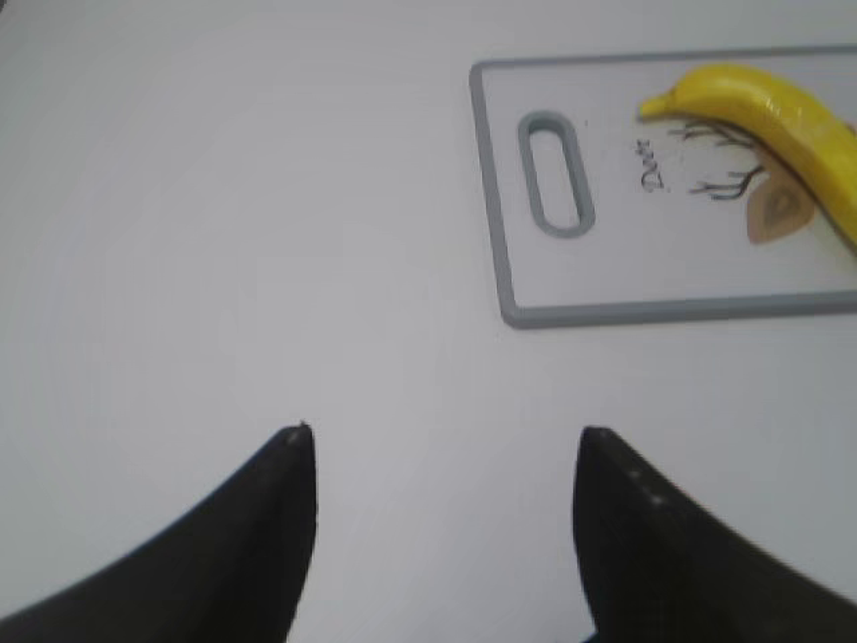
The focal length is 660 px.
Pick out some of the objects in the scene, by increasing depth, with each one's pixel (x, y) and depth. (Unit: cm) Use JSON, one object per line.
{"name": "white cutting board", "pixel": [655, 249], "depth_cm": 40.9}
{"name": "yellow banana", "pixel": [816, 144], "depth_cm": 41.7}

